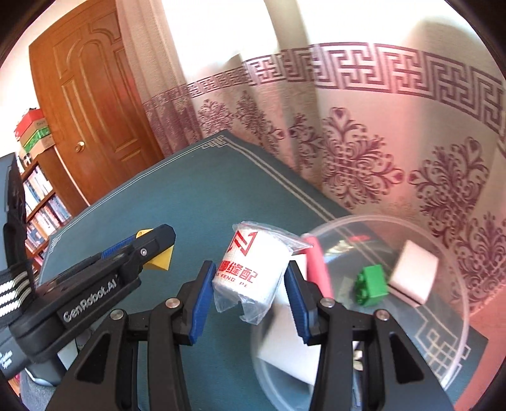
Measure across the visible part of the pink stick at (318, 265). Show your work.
Real size ≈ 1.7 cm
Edges: (306, 269), (326, 264)
Size in pixels = √((326 - 306)² + (269 - 264)²) = 21 px
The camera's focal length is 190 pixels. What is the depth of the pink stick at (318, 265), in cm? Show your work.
Depth = focal length · real size / size in pixels = 190 · 1.7 / 21 = 15.4 cm
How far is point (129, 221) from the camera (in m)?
0.349
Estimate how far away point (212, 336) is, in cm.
17.1
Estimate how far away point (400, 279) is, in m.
0.137
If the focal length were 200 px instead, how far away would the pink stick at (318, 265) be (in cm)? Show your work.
Depth = focal length · real size / size in pixels = 200 · 1.7 / 21 = 16.2 cm
